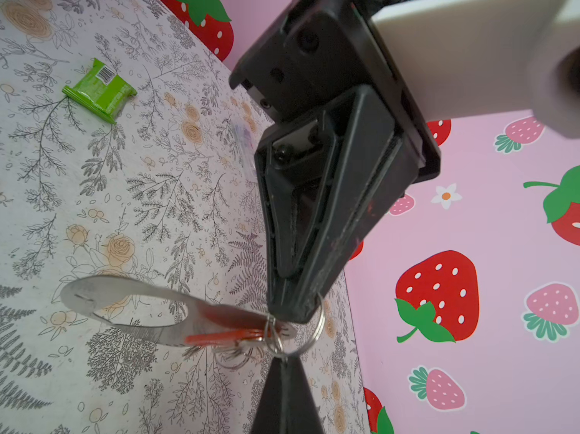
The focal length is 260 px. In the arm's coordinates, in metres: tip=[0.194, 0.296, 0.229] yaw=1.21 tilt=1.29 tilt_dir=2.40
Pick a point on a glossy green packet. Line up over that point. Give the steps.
Glossy green packet: pixel (102, 91)
Going straight down, the gripper lands at: (64, 402)
Gap right in the picture ≈ -0.088 m (measured parallel to the ground, though from here the point appears right of the landing spot)
Gap up in the picture ≈ 0.286 m
Picture right, in the arm's axes = (cos(yaw), sin(yaw)) = (cos(1.21), sin(1.21)) = (0.353, 0.936)
Picture up, in the arm's axes = (-sin(yaw), cos(yaw)) = (-0.936, 0.353)
Move = gap right * picture right + gap up * picture up = -0.088 * (0.353, 0.936) + 0.286 * (-0.936, 0.353) = (-0.299, 0.019) m
New position = tip + move = (0.194, 0.296) + (-0.299, 0.019) = (-0.105, 0.315) m
Length of the move = sqrt((-0.299)^2 + 0.019^2) = 0.300 m
Lined up before the move (within 0.02 m)? 0.300 >= 0.02, so no
